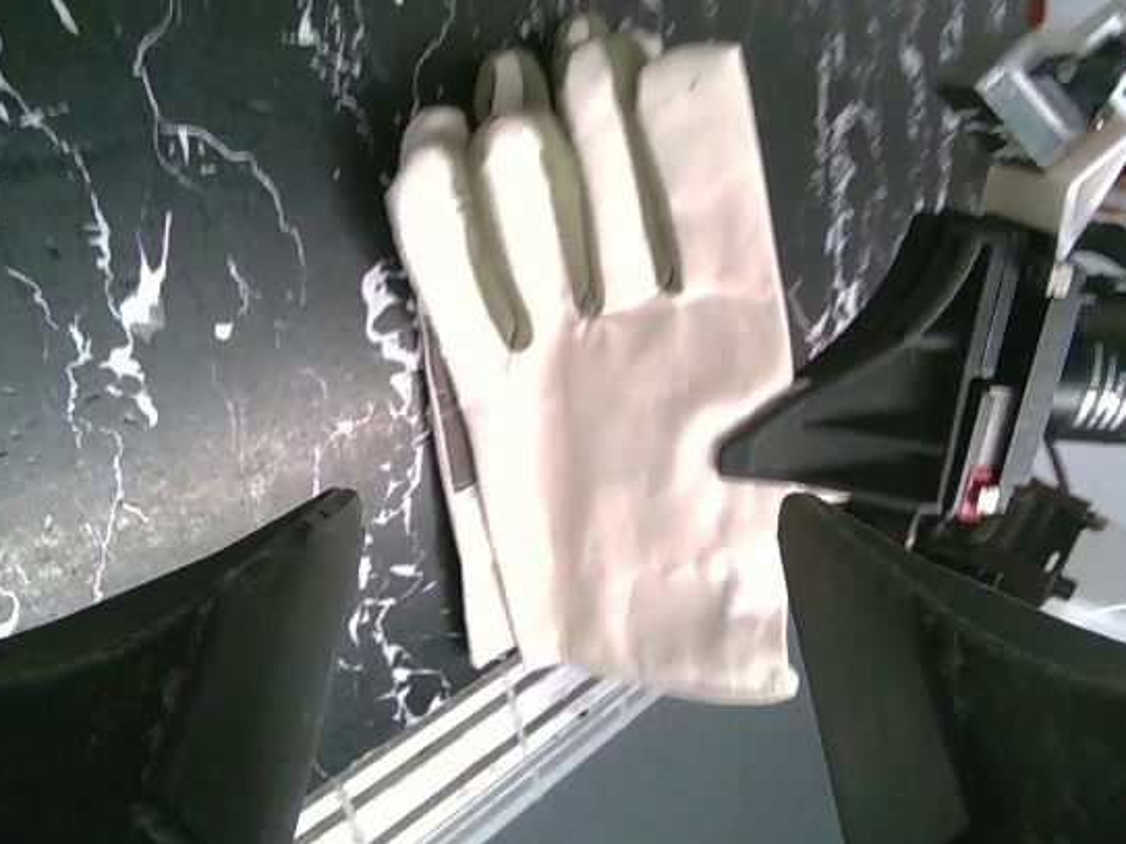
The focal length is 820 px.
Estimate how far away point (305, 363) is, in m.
0.282
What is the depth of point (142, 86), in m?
0.227
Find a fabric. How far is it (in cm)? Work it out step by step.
Pixel: (585, 251)
Edges: (455, 395), (787, 342)
Size in the image = √((787 − 455)² + (395 − 342)²) = 336 px
Physical size ≈ 12.7 cm
Depth = focal length × physical size ÷ size in the image = 820 × 12.7 ÷ 336 = 31.0 cm
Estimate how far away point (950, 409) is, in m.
0.279
